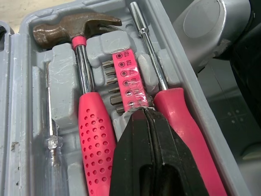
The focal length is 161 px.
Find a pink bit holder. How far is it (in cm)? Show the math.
Location: (126, 77)
Edges: (117, 82), (140, 76)
Size in pixels = sqrt((140 - 117)**2 + (82 - 76)**2) = 24 px
Real size ~ 1.5 cm
Depth = focal length * real size / size in pixels = 161 * 1.5 / 24 = 10.1 cm
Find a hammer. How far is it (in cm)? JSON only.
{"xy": [81, 53], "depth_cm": 11.5}
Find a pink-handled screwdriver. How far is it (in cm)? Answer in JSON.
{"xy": [179, 122], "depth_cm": 8.3}
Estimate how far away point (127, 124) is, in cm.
8.9
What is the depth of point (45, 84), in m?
0.11
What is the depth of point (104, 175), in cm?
8.1
